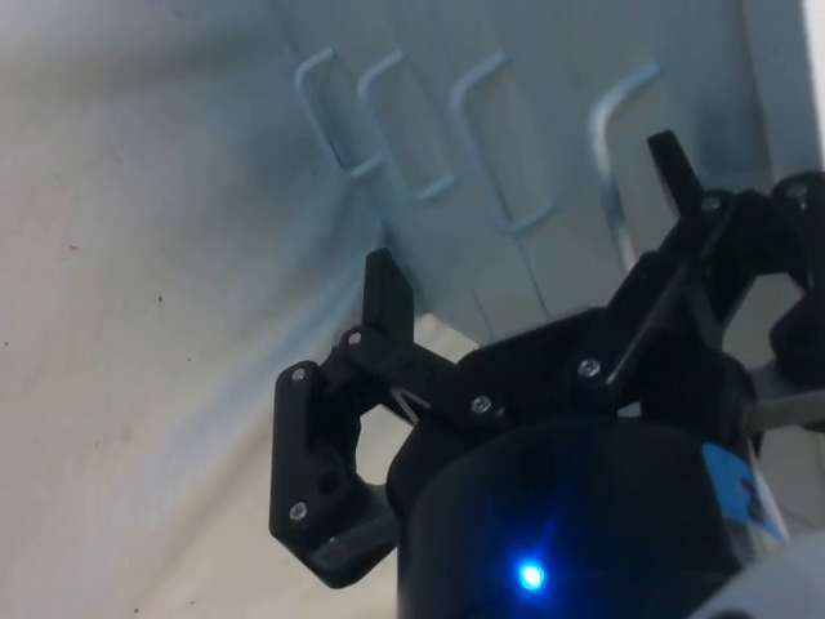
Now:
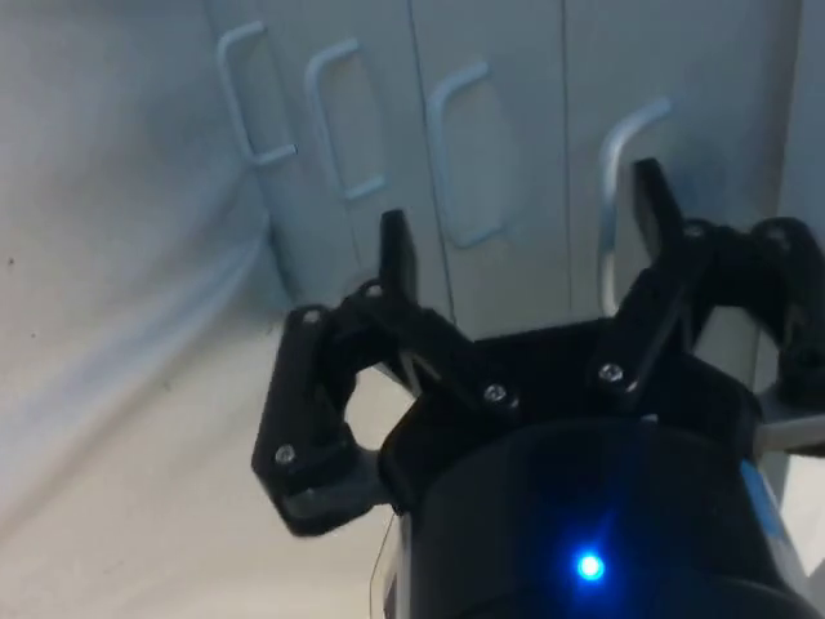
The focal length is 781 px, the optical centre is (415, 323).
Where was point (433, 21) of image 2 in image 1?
[451, 21]
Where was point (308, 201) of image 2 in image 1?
[405, 204]
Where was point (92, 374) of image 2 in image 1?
[242, 386]
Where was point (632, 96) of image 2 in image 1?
[622, 64]
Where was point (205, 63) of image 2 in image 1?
[297, 93]
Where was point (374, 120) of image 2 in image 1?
[432, 122]
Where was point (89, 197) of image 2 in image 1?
[215, 232]
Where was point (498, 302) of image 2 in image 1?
[572, 281]
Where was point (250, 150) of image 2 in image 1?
[340, 166]
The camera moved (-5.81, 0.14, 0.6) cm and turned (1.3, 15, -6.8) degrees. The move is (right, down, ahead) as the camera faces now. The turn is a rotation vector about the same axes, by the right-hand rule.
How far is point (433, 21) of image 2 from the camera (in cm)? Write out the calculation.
Same point in image 1: (451, 21)
Lens distortion: small
With the camera's turn undone = (451, 21) rotated by (-1.3, -15, 6.8) degrees = (280, 31)
Disparity in x = 280 - 433 = -153 px
Pixels from centre = 280 - 415 = -135 px
Depth = (focal length * move right - pixels from centre * move ahead) / disparity = (781 * (-5.81) - (-135) * 0.6) / (-153) = (-4537.61 - (-81)) / (-153) = -4456.61 / (-153) = 29.1 cm
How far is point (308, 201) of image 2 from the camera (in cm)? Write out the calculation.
Same point in image 1: (405, 204)
Lens distortion: small
With the camera's turn undone = (405, 204) rotated by (-1.3, -15, 6.8) degrees = (210, 205)
Disparity in x = 210 - 308 = -98 px
Pixels from centre = 210 - 415 = -205 px
Depth = (focal length * move right - pixels from centre * move ahead) / disparity = (781 * (-5.81) - (-205) * 0.6) / (-98) = (-4537.61 - (-123)) / (-98) = -4414.61 / (-98) = 45.0 cm
